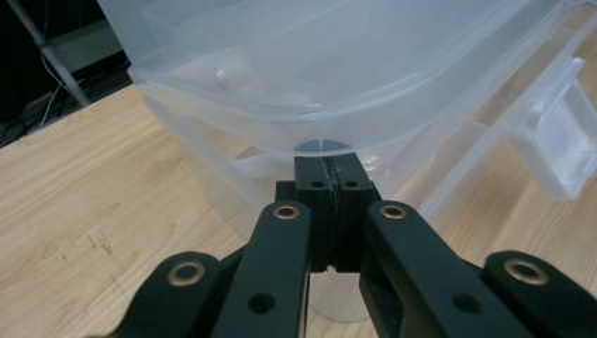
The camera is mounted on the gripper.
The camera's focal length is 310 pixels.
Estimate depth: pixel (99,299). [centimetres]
roughly 20.7 cm
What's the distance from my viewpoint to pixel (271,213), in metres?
roughly 0.078 m
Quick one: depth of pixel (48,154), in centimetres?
roughly 32.1 cm
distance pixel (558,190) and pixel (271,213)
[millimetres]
roughly 170 mm
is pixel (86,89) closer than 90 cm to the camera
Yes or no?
no
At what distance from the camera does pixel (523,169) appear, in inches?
roughly 9.9 in
